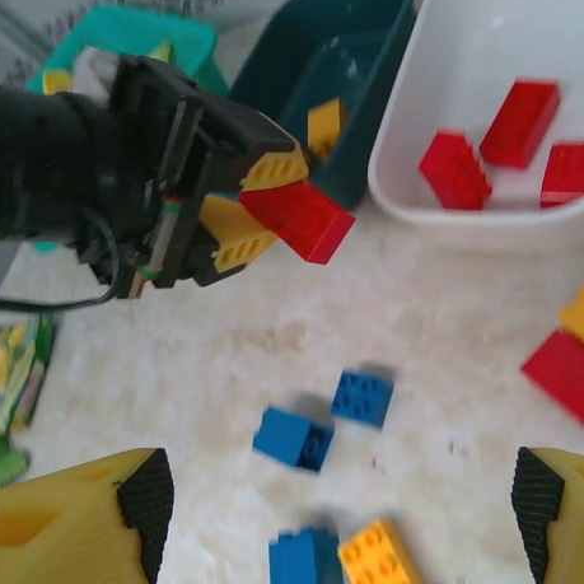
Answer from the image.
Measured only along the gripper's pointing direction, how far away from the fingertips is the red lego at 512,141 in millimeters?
286
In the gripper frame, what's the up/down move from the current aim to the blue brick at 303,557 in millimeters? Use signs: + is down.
194
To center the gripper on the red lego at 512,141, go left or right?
right
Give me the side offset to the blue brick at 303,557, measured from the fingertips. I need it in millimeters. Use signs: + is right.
-22
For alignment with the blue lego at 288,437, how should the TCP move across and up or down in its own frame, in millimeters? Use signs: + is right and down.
(-34, 159)
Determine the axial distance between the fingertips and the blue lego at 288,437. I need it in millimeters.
181
